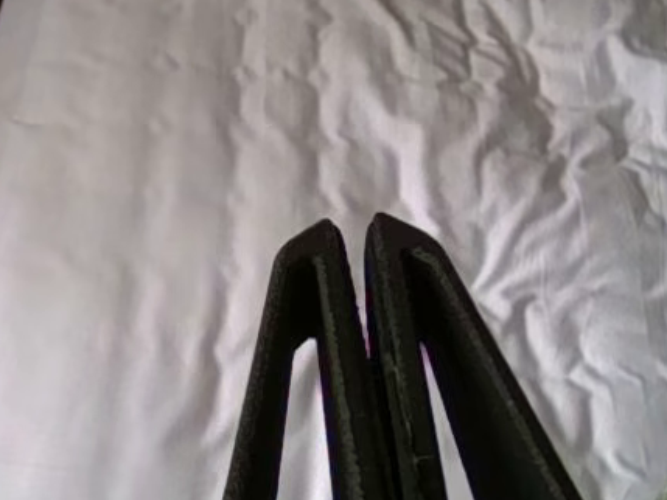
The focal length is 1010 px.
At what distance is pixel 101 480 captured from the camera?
621 millimetres

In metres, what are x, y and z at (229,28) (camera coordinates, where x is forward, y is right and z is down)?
(0.864, -0.093, -0.189)

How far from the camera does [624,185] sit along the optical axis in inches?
31.24

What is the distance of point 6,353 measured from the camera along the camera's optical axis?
2.199 ft

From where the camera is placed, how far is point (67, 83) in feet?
2.688

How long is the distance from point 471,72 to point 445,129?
71mm

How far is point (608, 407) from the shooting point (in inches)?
26.94

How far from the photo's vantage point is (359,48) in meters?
0.862

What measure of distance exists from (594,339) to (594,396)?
4.5 centimetres

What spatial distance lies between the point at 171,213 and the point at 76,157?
9.5 cm

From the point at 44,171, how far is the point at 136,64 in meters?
0.131

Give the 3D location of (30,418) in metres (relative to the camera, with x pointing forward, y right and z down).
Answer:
(0.643, -0.203, 0.112)

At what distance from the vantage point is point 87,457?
631 millimetres

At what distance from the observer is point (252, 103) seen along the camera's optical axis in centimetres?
81.8

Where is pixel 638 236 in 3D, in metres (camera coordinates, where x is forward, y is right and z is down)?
(0.764, 0.225, -0.009)

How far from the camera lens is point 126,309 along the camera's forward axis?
2.291 ft

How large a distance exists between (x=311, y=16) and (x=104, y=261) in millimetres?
303
